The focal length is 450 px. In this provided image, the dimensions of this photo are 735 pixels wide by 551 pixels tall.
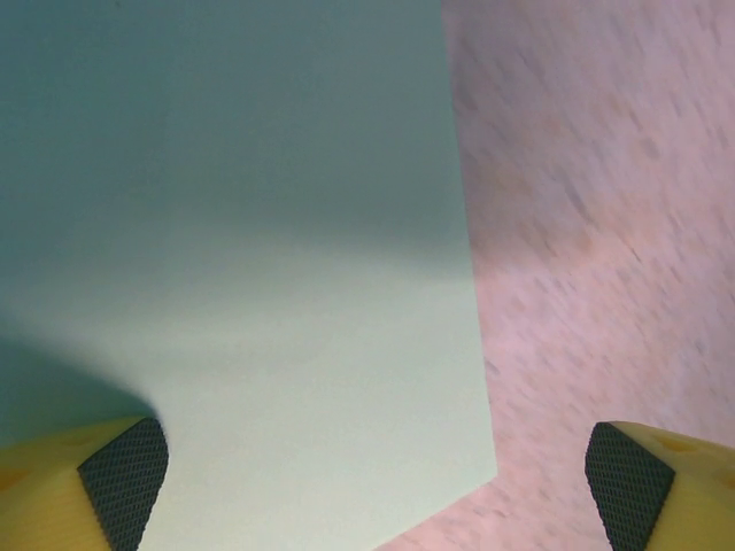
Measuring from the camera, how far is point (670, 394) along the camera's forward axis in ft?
0.607

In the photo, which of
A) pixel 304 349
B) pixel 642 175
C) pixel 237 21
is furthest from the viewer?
pixel 642 175

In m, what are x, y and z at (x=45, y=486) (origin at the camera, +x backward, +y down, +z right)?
(-0.063, 0.030, -0.046)

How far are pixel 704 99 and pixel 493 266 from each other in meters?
0.078

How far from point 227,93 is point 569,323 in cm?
11.5

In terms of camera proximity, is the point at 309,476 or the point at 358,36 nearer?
the point at 358,36

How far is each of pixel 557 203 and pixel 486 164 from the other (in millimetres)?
27

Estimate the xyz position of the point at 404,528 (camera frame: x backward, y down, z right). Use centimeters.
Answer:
(-14.2, 8.1, 1.2)

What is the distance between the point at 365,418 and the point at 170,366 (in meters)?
0.051

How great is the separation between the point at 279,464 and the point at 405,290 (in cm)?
5.1

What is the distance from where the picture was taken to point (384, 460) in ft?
0.407

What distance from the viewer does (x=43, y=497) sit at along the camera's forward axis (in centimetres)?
6.2

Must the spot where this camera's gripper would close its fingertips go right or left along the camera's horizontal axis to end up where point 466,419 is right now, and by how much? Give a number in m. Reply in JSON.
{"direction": "right", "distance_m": 0.029}

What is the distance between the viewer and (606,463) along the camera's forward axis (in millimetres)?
85

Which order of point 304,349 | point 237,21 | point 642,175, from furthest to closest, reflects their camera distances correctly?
point 642,175 → point 304,349 → point 237,21

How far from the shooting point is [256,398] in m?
0.098

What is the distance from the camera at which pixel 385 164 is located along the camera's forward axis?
9.1 cm

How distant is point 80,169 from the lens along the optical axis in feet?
0.231

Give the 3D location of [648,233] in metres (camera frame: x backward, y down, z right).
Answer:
(-0.136, -0.013, 0.086)

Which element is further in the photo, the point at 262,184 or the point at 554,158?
the point at 554,158

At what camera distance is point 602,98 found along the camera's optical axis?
108mm

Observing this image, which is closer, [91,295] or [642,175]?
[91,295]

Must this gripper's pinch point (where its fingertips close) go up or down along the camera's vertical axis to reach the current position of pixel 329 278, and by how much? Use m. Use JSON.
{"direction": "up", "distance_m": 0.033}

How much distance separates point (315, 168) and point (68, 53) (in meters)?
0.041

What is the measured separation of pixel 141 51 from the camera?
0.221 feet

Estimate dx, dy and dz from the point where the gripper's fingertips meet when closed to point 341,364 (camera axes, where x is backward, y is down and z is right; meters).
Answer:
(-0.012, -0.013, -0.007)

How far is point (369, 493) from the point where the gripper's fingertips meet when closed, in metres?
0.043
